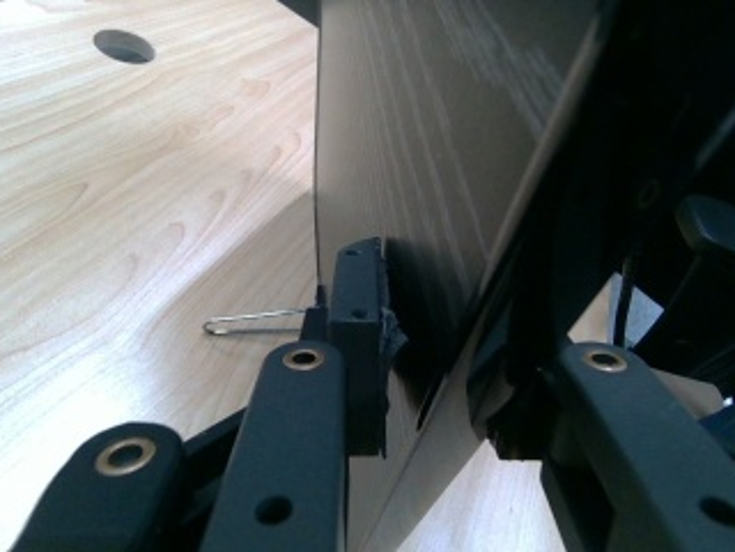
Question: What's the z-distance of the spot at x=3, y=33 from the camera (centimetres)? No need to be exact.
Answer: 38 cm

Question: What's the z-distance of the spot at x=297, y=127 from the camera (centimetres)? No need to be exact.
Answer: 47 cm

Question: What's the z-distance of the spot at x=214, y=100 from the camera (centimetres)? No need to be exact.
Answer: 44 cm

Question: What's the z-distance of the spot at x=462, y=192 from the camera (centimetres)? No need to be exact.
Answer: 7 cm

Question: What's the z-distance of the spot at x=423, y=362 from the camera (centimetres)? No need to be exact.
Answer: 9 cm

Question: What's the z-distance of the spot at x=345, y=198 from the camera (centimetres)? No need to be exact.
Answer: 22 cm

